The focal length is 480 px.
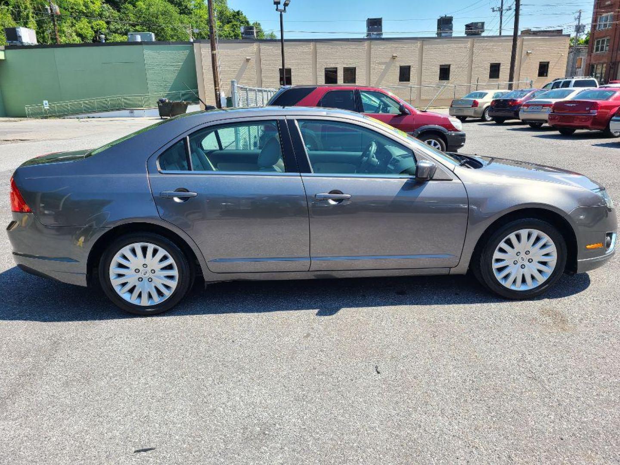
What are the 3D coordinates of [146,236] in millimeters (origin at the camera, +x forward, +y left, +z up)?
(3699, 1254, -31)

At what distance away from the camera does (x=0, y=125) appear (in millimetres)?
29500

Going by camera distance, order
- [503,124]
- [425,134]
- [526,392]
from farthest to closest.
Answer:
[503,124] → [425,134] → [526,392]

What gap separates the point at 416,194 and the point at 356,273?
2.60 ft

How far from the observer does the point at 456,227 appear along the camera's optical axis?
383 centimetres

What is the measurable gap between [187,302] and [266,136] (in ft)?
5.09

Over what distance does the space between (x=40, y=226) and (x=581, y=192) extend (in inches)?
169

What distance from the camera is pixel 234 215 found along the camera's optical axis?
3695 millimetres

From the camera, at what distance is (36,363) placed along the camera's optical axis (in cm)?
319

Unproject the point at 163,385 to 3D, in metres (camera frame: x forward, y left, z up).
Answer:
(2.93, 0.89, -0.93)

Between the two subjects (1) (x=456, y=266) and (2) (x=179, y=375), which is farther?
(1) (x=456, y=266)

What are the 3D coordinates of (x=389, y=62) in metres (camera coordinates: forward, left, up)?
(42.91, -7.11, 15.11)

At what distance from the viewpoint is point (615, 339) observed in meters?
3.36

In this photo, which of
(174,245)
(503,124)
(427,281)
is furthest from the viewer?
(503,124)

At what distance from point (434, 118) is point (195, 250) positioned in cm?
912

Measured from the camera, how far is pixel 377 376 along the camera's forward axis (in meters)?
2.99

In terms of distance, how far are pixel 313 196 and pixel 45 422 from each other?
2.24 m

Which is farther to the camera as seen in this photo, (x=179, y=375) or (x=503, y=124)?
(x=503, y=124)

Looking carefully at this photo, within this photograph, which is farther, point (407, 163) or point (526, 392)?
point (407, 163)

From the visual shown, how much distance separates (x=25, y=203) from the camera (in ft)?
12.2

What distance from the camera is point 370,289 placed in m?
4.32

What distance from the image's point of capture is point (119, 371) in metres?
3.09

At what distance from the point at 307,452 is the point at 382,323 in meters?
1.46
